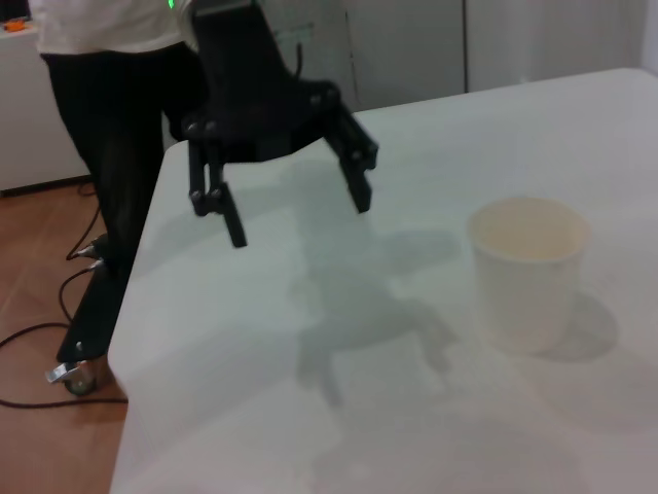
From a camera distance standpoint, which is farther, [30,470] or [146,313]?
[30,470]

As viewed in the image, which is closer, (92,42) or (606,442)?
(606,442)

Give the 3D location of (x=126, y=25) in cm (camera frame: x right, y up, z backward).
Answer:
(-38.0, 40.6, -114.4)

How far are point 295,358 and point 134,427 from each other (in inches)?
4.44

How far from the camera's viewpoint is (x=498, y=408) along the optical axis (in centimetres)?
38.0

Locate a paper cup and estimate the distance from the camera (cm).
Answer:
(526, 270), 36.6 cm

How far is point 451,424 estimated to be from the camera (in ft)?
1.23

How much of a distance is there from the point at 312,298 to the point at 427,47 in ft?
5.96

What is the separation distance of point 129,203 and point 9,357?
2.103ft

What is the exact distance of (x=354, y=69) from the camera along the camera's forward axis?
2.16 meters

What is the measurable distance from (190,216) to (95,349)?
1066mm

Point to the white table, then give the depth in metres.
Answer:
[411,413], 0.383 metres

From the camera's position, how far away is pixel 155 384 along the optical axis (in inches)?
16.96

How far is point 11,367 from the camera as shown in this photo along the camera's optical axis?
166.8 cm

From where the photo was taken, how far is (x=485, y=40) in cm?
195.3

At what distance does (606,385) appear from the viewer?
0.39 metres

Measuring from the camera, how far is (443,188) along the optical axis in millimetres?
606

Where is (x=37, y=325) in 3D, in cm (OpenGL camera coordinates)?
(-85.1, -22.0, -179.3)

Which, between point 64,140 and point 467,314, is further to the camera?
point 64,140
